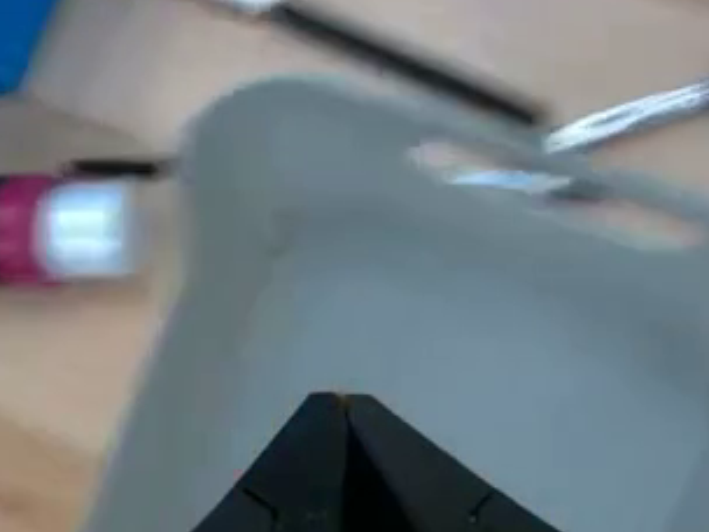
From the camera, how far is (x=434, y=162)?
0.219m

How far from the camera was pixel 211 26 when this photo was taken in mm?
231

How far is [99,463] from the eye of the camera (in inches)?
8.64

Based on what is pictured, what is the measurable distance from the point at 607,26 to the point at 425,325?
9.6 centimetres

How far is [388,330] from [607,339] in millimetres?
57

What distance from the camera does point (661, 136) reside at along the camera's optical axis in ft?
0.700

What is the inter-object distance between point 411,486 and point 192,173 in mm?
99

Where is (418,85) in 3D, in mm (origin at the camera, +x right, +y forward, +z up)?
(17, 221, 51)

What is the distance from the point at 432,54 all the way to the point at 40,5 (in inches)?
4.68

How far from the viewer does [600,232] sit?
0.697 feet

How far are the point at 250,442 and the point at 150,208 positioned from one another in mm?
76

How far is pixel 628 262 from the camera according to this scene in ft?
0.691

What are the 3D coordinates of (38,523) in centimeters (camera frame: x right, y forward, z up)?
(-9.7, 21.9, -7.9)

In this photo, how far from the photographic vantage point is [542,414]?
20.7 centimetres

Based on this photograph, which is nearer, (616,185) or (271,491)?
(271,491)

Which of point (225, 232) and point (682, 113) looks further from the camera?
point (682, 113)

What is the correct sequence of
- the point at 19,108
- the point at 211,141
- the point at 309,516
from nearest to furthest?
the point at 309,516 → the point at 211,141 → the point at 19,108

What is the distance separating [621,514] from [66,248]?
0.532 ft

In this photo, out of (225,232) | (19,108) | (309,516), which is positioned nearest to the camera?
(309,516)

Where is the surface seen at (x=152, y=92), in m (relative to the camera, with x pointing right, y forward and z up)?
(-0.063, 0.230, 0.053)

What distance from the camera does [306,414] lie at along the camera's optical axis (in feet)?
0.317

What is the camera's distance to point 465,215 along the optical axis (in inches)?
8.50

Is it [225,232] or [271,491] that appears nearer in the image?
[271,491]
